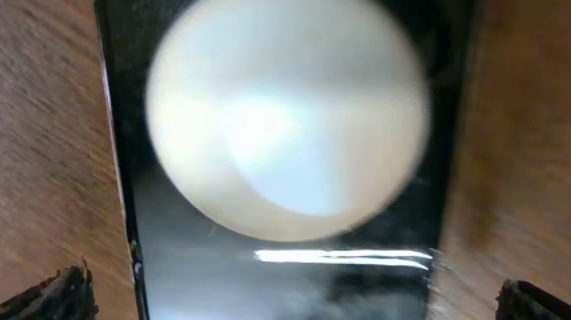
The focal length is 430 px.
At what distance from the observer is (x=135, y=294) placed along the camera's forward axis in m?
0.12

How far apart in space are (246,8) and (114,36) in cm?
2.9

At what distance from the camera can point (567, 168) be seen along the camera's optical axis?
0.10 metres

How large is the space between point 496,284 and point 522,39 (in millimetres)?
63

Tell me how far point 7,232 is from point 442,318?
0.12m

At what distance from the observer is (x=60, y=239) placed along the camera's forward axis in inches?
4.43

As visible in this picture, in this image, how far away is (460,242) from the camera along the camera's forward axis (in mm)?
108

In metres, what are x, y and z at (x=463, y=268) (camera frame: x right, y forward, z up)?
(0.046, 0.111, -0.028)

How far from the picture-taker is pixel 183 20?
0.09 m

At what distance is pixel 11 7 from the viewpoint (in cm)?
9.2

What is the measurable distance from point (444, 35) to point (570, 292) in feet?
0.26

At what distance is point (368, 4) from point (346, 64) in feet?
0.04

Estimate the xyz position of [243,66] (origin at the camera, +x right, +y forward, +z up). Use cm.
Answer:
(-0.9, 9.0, 2.0)

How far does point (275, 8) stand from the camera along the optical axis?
8.6cm

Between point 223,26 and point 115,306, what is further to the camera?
point 115,306

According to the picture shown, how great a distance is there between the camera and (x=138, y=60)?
93mm

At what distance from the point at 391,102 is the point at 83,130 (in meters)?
0.07

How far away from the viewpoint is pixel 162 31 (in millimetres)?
90

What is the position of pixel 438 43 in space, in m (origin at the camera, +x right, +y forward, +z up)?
(0.032, 0.089, 0.025)

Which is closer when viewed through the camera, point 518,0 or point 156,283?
point 518,0

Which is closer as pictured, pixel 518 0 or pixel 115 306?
pixel 518 0
